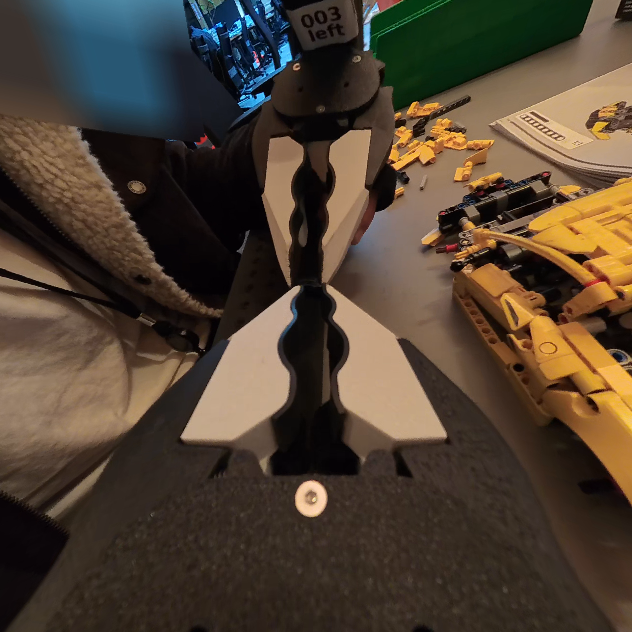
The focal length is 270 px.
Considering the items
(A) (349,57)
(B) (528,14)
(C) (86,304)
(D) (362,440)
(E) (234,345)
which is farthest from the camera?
(B) (528,14)

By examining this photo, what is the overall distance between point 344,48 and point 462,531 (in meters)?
0.250

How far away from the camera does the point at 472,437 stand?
0.210ft

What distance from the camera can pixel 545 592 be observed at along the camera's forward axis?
3.9 cm

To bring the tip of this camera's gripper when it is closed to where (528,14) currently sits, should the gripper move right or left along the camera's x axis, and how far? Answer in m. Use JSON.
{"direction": "right", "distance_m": 0.287}

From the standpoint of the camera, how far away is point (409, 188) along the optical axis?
12.32 inches

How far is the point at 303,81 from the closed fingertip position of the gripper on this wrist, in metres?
0.144

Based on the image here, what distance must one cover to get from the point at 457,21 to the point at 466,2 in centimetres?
1.8

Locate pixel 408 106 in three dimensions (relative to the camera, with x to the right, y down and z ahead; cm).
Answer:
(15.7, -35.5, 45.0)

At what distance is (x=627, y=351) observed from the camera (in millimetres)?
119

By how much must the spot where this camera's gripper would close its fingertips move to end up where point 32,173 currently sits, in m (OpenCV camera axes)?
(-0.182, -0.076, 0.018)

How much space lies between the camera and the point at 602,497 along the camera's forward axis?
118 millimetres

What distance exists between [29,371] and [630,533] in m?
0.344

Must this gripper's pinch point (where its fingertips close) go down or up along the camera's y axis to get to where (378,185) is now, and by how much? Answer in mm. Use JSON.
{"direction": "up", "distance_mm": 73}

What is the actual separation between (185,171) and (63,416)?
11.30 inches

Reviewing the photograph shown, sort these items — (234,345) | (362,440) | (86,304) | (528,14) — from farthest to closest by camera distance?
(528,14) → (86,304) → (234,345) → (362,440)

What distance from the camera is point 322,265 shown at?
0.156m

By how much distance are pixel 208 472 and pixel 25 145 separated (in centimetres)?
23.3

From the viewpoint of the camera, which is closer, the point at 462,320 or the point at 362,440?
the point at 362,440

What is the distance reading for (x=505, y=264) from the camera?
0.167 m

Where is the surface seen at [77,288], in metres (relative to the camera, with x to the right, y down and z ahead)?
(-0.200, -0.023, 0.223)

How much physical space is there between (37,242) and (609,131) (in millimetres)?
492

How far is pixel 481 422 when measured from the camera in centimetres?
6.7

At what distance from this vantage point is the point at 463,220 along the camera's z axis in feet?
0.694

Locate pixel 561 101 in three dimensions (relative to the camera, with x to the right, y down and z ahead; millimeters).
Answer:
(273, -239, 296)

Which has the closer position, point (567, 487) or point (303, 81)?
point (567, 487)

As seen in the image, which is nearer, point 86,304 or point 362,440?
point 362,440
